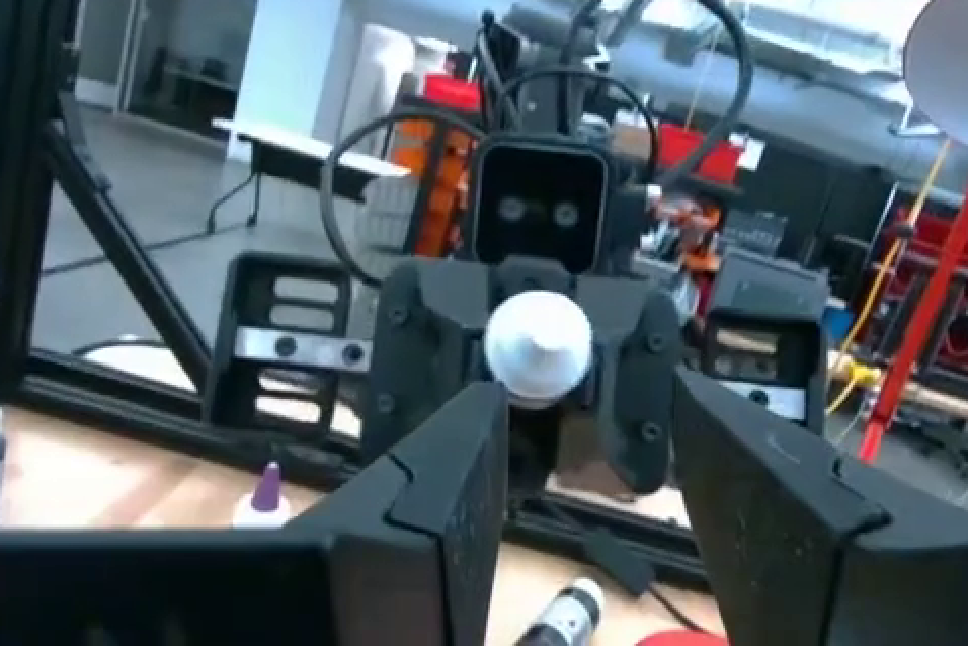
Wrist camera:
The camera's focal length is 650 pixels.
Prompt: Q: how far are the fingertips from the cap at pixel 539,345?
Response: Approx. 0.6 inches

